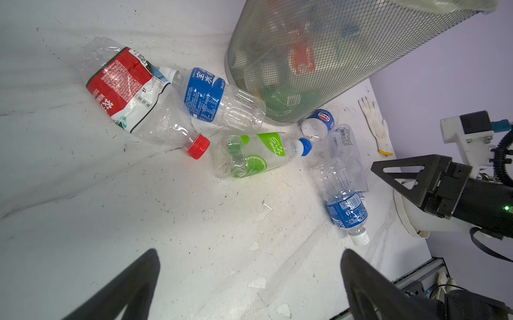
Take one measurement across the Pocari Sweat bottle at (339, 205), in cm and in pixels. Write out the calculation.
Real size ≈ 6.3 cm
Endpoints: (328, 211), (358, 196)
Apparent size = √((358 − 328)² + (211 − 196)²) = 34 px
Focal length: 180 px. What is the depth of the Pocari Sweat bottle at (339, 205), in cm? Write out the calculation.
Distance = focal length × real size / apparent size = 180 × 6.3 / 34 = 33.4 cm
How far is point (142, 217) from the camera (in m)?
0.216
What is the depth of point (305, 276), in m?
0.305
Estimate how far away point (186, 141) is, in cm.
24.4
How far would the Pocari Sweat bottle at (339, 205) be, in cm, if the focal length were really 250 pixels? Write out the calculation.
Distance = focal length × real size / apparent size = 250 × 6.3 / 34 = 46.3 cm
